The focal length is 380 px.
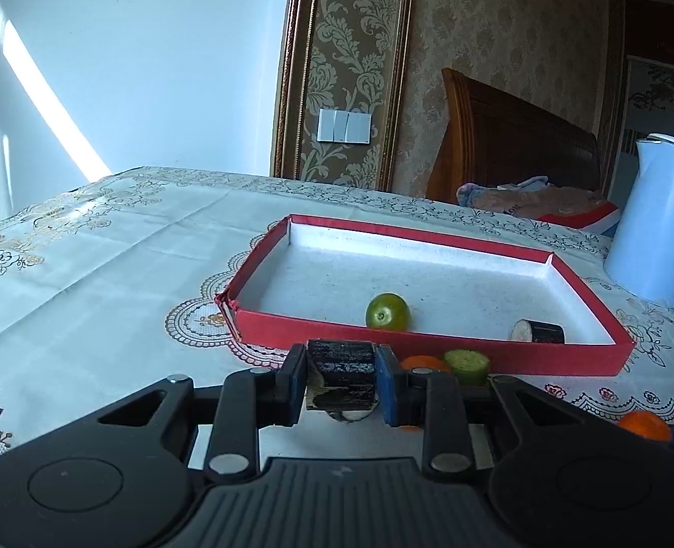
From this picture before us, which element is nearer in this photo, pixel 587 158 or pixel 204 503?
pixel 204 503

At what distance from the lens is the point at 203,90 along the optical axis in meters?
0.812

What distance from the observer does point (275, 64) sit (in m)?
0.832

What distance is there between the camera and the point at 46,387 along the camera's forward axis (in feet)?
0.578

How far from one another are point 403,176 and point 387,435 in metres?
1.180

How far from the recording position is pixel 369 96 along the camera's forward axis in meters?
1.014

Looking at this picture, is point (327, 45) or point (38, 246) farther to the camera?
point (327, 45)

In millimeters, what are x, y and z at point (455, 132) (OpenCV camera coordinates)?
(413, -491, 1205)

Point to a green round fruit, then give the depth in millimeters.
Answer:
(386, 311), 265 millimeters

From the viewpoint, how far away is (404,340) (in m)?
0.234

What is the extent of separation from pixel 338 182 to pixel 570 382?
924 millimetres

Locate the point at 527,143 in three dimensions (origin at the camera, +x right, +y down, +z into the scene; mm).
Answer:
(866, -587, 1486)

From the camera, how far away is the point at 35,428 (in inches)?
5.81

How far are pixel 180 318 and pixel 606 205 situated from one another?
205.7 centimetres

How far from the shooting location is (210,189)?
23.23 inches

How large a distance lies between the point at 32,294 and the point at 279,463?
0.330m

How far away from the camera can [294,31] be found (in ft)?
2.616

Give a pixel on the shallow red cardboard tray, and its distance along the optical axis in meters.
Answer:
(446, 343), 0.233 meters

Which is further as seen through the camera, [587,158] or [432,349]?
[587,158]
